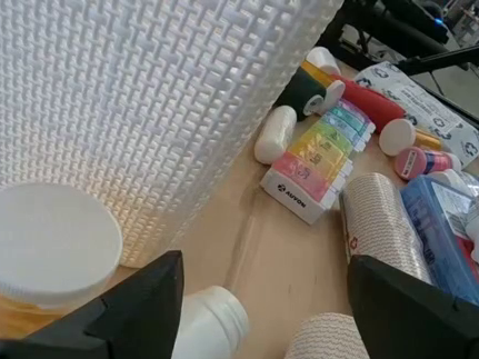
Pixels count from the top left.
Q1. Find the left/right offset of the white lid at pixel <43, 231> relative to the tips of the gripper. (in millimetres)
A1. left by 69 mm

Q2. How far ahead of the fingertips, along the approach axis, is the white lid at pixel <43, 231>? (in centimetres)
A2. 0.6 cm

